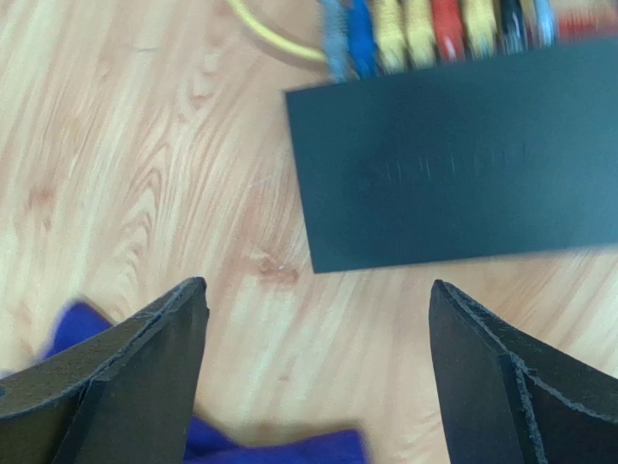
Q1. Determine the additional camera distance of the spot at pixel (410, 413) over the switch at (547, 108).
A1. It's 6.9 cm farther away.

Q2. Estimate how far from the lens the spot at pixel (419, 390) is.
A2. It's roughly 32.0 cm from the lens.

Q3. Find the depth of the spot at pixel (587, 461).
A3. 6.1 cm from the camera.

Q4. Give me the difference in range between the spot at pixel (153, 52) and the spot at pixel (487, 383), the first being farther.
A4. Approximately 25.0 cm.

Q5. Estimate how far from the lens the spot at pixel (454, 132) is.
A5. Maybe 27.0 cm.

